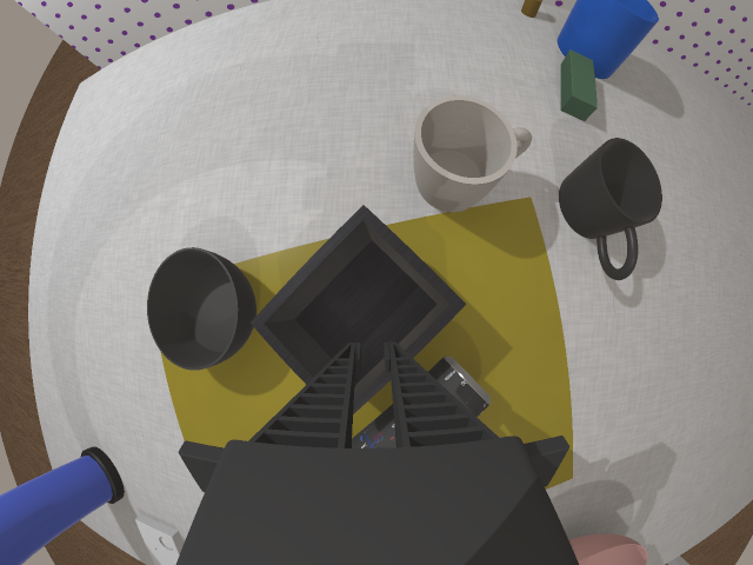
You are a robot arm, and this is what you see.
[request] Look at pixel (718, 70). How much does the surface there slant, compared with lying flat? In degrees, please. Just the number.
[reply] 90
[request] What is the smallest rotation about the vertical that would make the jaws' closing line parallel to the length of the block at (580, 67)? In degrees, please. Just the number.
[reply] 73
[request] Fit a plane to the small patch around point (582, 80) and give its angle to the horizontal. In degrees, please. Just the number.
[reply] 0
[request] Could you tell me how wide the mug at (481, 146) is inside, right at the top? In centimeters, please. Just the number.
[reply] 6.3
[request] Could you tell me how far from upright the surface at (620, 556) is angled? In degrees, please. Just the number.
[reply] 35
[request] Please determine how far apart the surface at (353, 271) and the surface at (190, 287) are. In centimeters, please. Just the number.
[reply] 16.8
